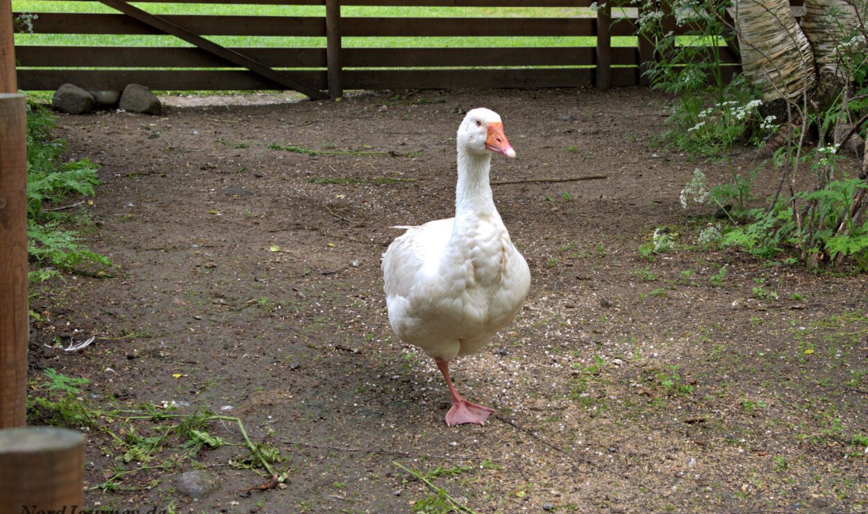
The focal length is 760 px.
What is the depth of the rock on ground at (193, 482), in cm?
336.9
